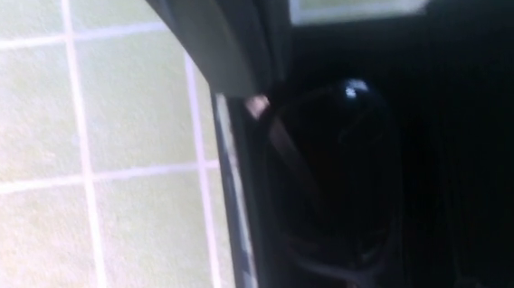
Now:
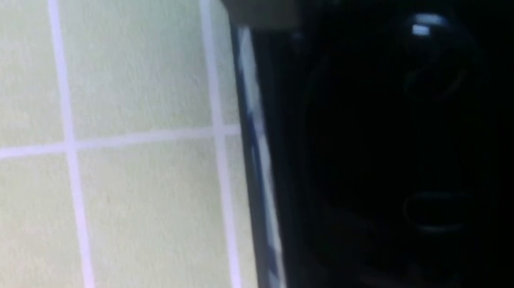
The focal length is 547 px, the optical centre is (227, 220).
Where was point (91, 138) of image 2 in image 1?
[104, 172]
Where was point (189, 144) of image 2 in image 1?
[179, 176]
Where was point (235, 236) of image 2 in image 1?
[215, 245]
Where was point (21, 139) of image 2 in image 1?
[49, 173]
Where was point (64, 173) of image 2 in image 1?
[83, 199]
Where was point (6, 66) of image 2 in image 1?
[38, 117]
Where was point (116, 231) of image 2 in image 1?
[123, 243]
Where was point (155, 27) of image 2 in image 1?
[152, 88]
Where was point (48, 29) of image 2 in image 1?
[71, 89]
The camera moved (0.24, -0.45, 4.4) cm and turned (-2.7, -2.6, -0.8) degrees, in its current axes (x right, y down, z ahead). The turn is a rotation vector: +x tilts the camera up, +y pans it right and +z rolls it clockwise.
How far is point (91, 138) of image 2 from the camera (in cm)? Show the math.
In image 1: (104, 172)
Lens distortion: small
Without the rotation = (104, 172) rotated by (2.7, 2.6, 0.8) degrees = (130, 145)
Disparity in x = 130 - 91 = 39 px
Pixels from centre = 130 - 227 = -97 px
Depth = (focal length · move right - pixels from centre · move ahead) / disparity = (547 · 0.24 - (-97) · 4.4) / 39 = (131.28 - (-426.8)) / 39 = 558.08 / 39 = 14.3 cm
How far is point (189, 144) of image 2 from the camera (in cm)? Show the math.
In image 1: (179, 176)
Lens distortion: small
Without the rotation = (179, 176) rotated by (2.7, 2.6, 0.8) degrees = (205, 150)
Disparity in x = 205 - 189 = 16 px
Pixels from centre = 205 - 227 = -22 px
Depth = (focal length · move right - pixels from centre · move ahead) / disparity = (547 · 0.24 - (-22) · 4.4) / 16 = (131.28 - (-96.8)) / 16 = 228.08 / 16 = 14.3 cm
